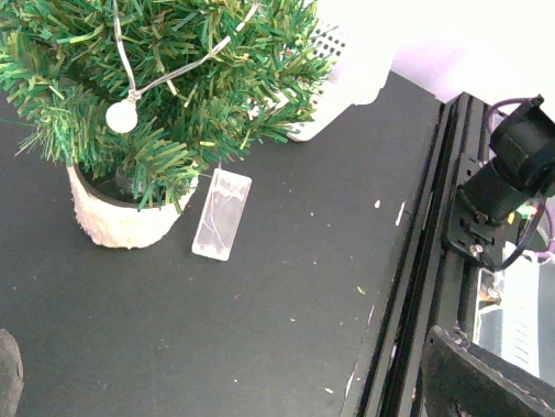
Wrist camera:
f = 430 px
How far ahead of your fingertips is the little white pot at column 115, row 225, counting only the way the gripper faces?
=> About 22.1 cm.
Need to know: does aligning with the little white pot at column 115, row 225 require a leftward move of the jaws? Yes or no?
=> Yes.
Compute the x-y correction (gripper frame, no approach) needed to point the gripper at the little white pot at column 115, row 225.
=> Left 8.5 cm, then down 8.5 cm.
